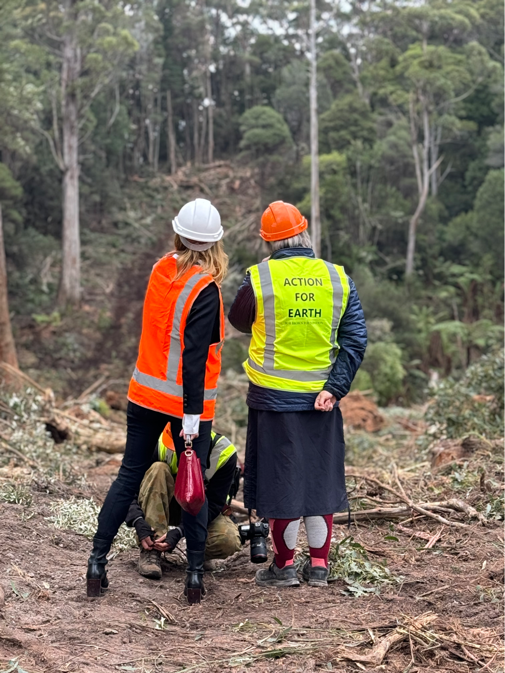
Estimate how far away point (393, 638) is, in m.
3.035
